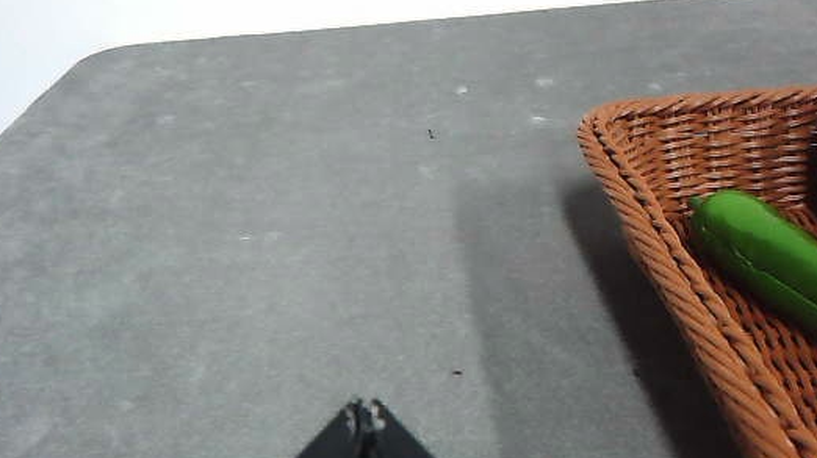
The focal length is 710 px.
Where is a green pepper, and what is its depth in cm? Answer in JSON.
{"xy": [761, 249], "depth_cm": 29.5}
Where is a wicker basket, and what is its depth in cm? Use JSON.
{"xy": [656, 150], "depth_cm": 36.4}
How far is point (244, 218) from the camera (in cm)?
42.8
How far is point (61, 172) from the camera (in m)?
0.505
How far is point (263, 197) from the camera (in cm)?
44.7
